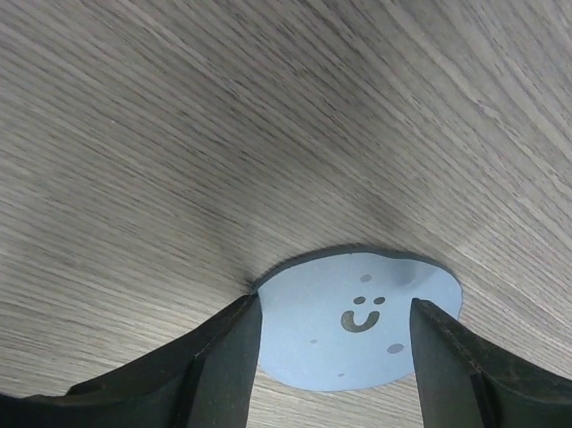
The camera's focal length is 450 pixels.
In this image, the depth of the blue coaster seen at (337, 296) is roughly 0.16 metres.
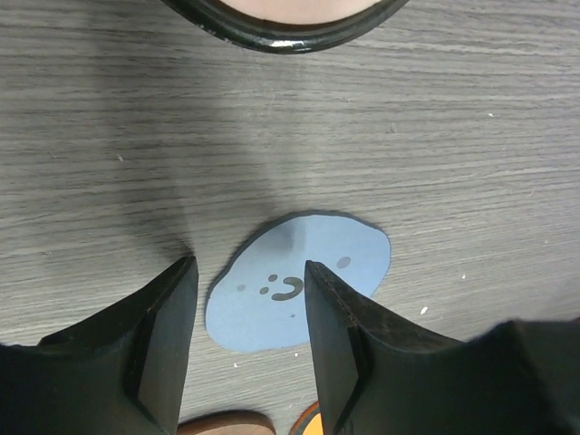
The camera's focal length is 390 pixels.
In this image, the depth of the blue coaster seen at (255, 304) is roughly 0.17 metres.
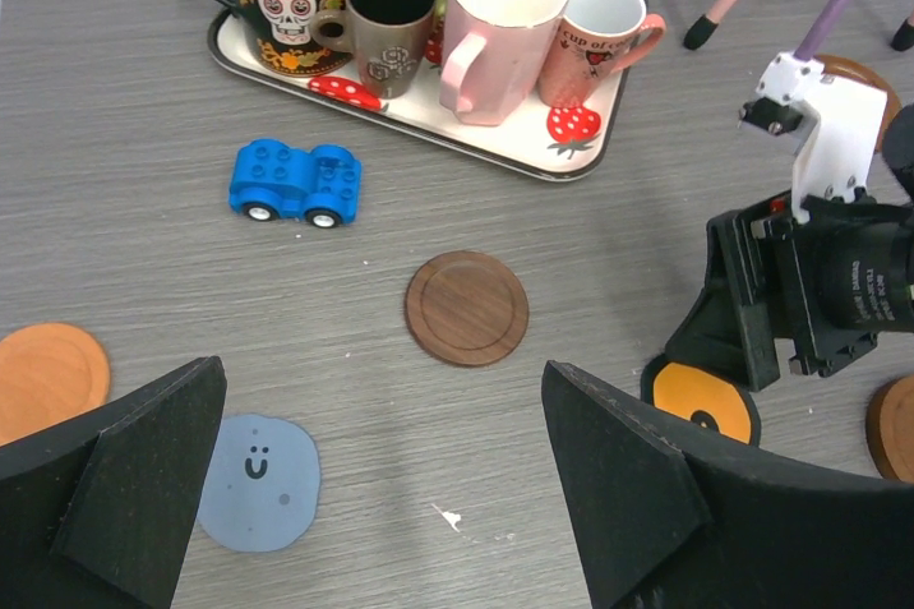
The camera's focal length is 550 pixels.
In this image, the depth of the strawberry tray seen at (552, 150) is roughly 0.46 metres.
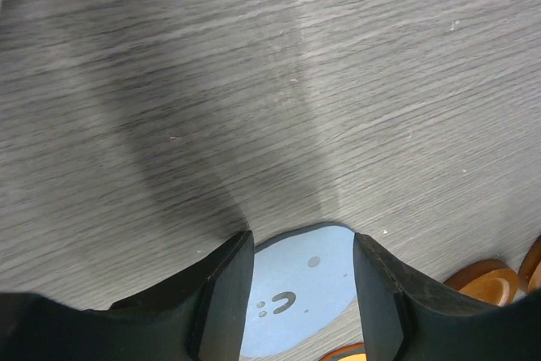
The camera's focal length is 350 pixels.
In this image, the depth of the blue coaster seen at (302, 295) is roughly 0.18 metres.
